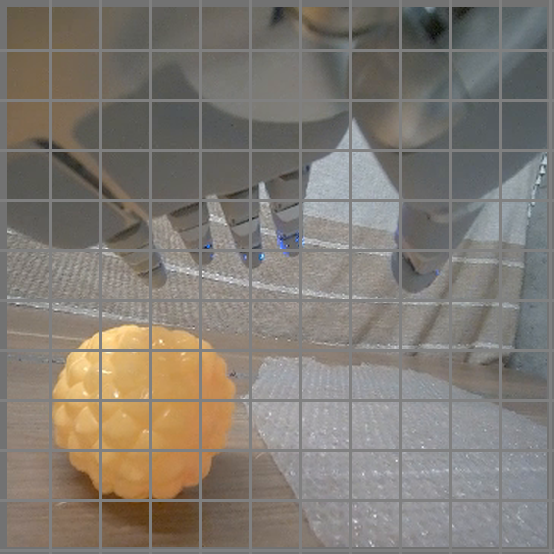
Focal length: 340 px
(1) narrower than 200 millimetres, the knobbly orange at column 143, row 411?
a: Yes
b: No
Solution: a: Yes
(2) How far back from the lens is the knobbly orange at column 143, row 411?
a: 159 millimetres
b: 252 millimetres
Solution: a: 159 millimetres
